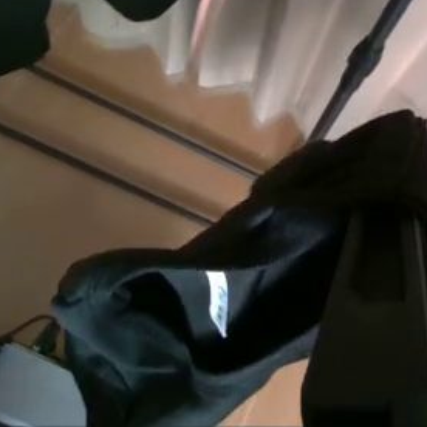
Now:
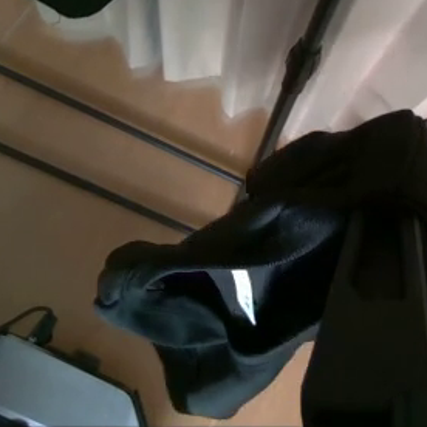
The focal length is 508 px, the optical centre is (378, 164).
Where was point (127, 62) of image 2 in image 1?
[164, 69]
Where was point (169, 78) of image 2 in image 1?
[203, 83]
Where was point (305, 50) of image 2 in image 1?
[368, 47]
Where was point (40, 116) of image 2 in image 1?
[81, 119]
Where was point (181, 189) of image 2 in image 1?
[214, 190]
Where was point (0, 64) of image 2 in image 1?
[44, 69]
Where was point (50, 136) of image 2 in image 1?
[90, 138]
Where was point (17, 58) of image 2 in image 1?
[60, 63]
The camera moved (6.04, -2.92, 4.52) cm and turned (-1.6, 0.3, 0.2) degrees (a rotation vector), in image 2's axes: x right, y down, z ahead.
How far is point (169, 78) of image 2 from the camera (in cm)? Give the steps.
Match in image 1: (203, 83)
Lens distortion: small
Without the rotation = (203, 83) rotated by (1.6, -0.3, -0.2) degrees = (199, 69)
Shift in x = 199 - 169 = 30 px
Pixels from centre = 199 - 378 = -179 px
Depth = (focal length * move right - pixels from centre * move ahead) / shift = (508 * 6.04 - (-179) * 4.52) / 30 = (3068.32 - (-809.08)) / 30 = 3877.4 / 30 = 129.2 cm
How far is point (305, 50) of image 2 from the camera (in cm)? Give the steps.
Match in image 1: (368, 47)
Lens distortion: small
Without the rotation = (368, 47) rotated by (1.6, -0.3, -0.2) degrees = (365, 32)
Shift in x = 365 - 305 = 60 px
Pixels from centre = 365 - 378 = -13 px
Depth = (focal length * move right - pixels from centre * move ahead) / shift = (508 * 6.04 - (-13) * 4.52) / 60 = (3068.32 - (-58.76)) / 60 = 3127.08 / 60 = 52.1 cm
